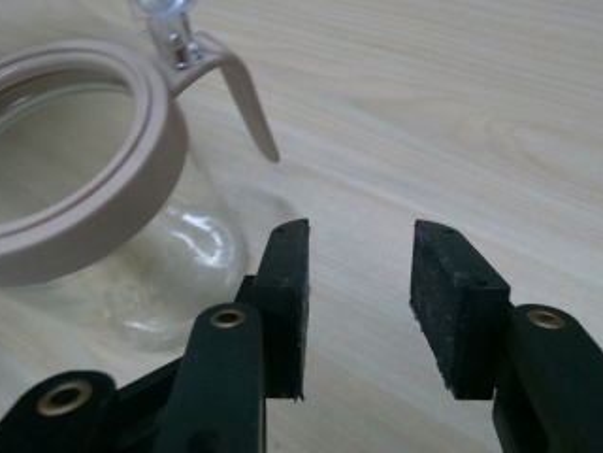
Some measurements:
Estimate the distance between the camera and the surface at <81, 197>. Measure in centimeters. Answer: 10.2 cm or so.
I need the actual distance from the surface at <230, 274> to the surface at <596, 331>, not the on-screen one. Measure in centimeters. Answer: Just about 15.7 cm.
Which is closer: the surface at <413, 74>, the surface at <596, 331>? Answer: I'd say the surface at <596, 331>.
